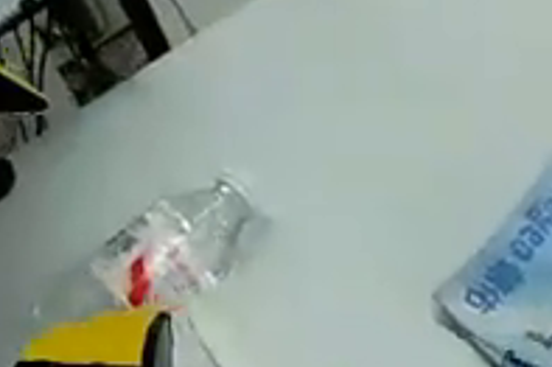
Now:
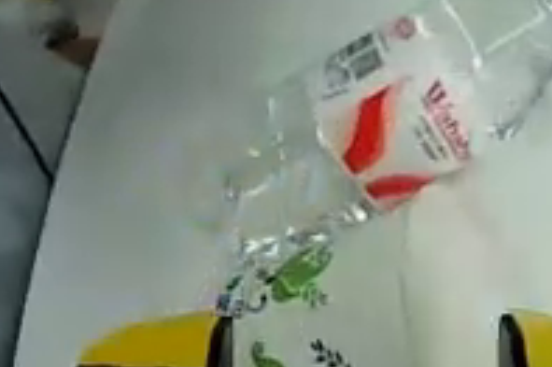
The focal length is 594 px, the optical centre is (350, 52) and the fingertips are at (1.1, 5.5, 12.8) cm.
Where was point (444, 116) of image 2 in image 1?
[180, 264]
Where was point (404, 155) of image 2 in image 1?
[162, 292]
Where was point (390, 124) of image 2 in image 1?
[151, 273]
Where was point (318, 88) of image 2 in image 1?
[100, 265]
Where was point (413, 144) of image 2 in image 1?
[165, 285]
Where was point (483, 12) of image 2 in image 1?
[187, 204]
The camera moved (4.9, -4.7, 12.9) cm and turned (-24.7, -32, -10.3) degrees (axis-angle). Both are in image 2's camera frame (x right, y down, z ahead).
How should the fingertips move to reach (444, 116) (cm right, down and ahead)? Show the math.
In image 1: (180, 264)
Lens distortion: too large to triangulate
Depth by eye: about 19.1 cm
Right of the camera = (x - centre x) * depth / focal length = (444 - 350) * 19.1 / 594 = 3.0 cm
Down from the camera = (y - centre y) * depth / focal length = (116 - 52) * 19.1 / 594 = 2.1 cm
Offset = (right, down, depth) - fingertips = (3.0, 2.1, 19.1) - (1.1, 5.5, 12.8) = (1.9, -3.4, 6.3) cm
Between the fingers? no
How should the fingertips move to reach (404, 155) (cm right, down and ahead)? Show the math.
In image 1: (162, 292)
Lens distortion: too large to triangulate
Depth by eye: about 19.5 cm
Right of the camera = (x - centre x) * depth / focal length = (404 - 350) * 19.5 / 594 = 1.8 cm
Down from the camera = (y - centre y) * depth / focal length = (155 - 52) * 19.5 / 594 = 3.4 cm
Offset = (right, down, depth) - fingertips = (1.8, 3.4, 19.5) - (1.1, 5.5, 12.8) = (0.7, -2.1, 6.7) cm
Between the fingers? no
